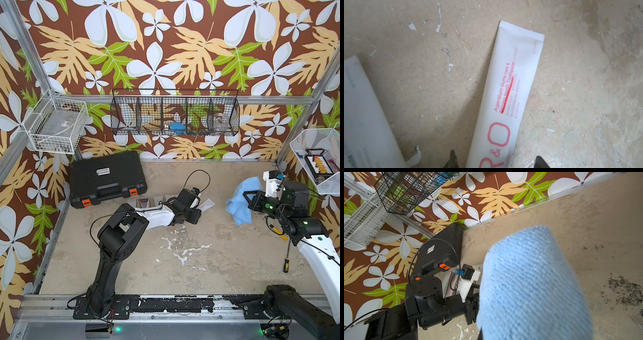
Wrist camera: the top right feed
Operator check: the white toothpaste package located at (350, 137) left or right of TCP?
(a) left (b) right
(a) left

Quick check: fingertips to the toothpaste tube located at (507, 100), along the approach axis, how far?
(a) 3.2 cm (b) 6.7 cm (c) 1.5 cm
(a) 3.2 cm

